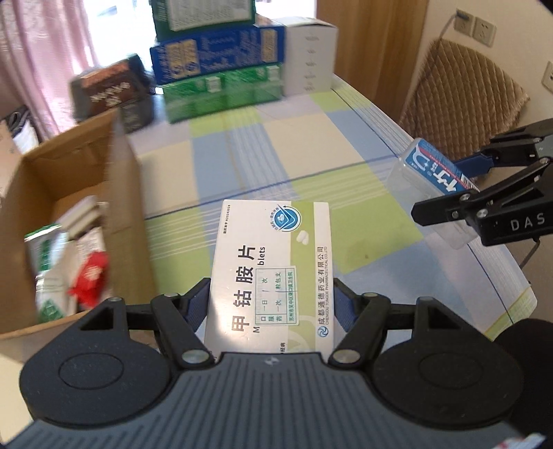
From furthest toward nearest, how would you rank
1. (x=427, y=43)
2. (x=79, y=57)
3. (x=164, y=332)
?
(x=79, y=57)
(x=427, y=43)
(x=164, y=332)

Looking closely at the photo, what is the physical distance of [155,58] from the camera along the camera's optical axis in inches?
15.34

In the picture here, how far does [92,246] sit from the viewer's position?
0.257 metres

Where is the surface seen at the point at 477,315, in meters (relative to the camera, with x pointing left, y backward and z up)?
(-0.290, -0.260, -0.133)

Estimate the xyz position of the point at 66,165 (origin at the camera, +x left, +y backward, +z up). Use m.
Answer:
(0.364, -0.342, 0.099)

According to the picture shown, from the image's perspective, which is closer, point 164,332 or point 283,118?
point 164,332

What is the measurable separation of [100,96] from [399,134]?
2.071ft

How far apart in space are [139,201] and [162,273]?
4.77 inches

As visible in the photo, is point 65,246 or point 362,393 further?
point 65,246

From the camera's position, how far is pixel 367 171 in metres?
0.424

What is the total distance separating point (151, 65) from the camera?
399 mm

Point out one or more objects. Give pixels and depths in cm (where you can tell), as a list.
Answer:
- checked tablecloth [242,165]: 43.1 cm
- white-and-green tablet box [271,273]

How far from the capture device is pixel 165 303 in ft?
0.290

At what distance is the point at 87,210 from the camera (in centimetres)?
26.1

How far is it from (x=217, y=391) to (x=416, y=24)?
44.84 inches

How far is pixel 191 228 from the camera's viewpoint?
1.171 ft

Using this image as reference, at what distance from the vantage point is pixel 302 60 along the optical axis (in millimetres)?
508

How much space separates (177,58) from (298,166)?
0.320 m
